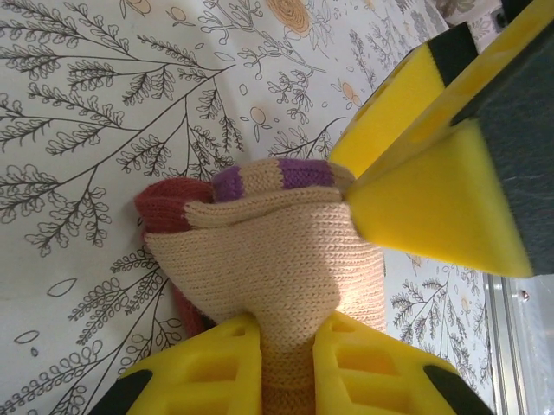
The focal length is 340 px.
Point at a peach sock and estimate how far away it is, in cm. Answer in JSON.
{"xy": [277, 251], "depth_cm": 8.0}
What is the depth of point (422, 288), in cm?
21.1
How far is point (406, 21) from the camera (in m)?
0.367
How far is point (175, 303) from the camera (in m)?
0.106
